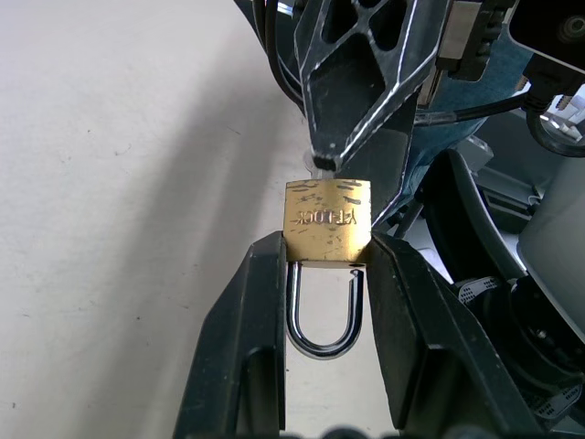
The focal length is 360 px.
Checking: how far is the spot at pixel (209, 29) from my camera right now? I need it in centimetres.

32.3 centimetres.

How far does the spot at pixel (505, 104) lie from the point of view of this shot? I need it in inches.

6.7 inches.

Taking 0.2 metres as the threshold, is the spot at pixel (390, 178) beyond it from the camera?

No.

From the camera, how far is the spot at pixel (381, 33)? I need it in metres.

0.083 metres.

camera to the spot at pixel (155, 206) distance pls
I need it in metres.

0.191 metres.

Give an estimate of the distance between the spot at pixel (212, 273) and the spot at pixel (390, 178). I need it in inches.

4.1 inches.

